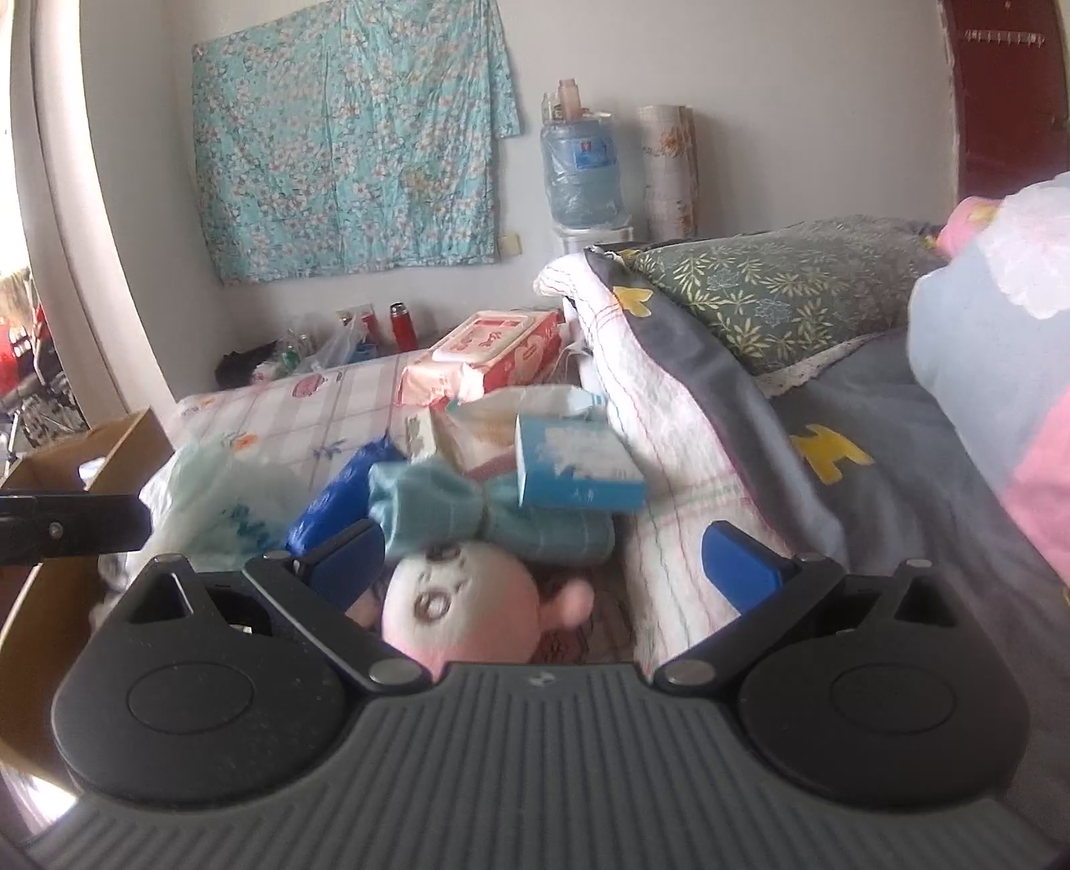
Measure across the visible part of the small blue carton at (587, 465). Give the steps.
Actual size ≈ 7.1 cm
Opposite edges: (517, 461), (638, 469)
Size in pixels = √((638 - 517)² + (469 - 461)²) = 121 px
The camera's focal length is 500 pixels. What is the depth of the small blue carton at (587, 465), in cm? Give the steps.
Depth = focal length · actual size / size in pixels = 500 · 7.1 / 121 = 29.3 cm
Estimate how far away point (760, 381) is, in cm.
39.1
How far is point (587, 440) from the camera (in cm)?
32.7
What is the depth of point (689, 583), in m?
0.235
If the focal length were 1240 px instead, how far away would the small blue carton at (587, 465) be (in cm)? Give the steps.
Depth = focal length · actual size / size in pixels = 1240 · 7.1 / 121 = 72.8 cm
